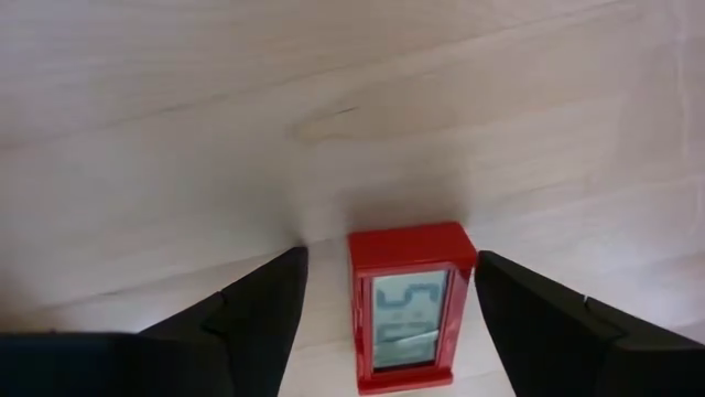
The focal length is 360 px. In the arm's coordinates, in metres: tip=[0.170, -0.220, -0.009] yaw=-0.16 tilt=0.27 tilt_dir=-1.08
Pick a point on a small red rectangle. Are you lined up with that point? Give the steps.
Small red rectangle: pixel (411, 309)
Going straight down, the gripper lands at: (388, 264)
Offset right in the image ≈ 0.006 m
Offset up in the image ≈ -0.010 m
Image right, in the arm's axes = (cos(yaw), sin(yaw)) = (cos(-0.16), sin(-0.16)) = (0.987, -0.159)
Image up, in the arm's axes = (-sin(yaw), cos(yaw)) = (0.159, 0.987)
Move = offset right · image right + offset up · image up = 0.006 · (0.987, -0.159) + (-0.010) · (0.159, 0.987) = (0.004, -0.011) m
Target = tip + move = (0.170, -0.220) + (0.004, -0.011) = (0.174, -0.231) m
Length of the move = √(0.004² + (-0.011)²) = 0.012 m
Lined up (within 0.02 m)? 0.012 < 0.02, so yes
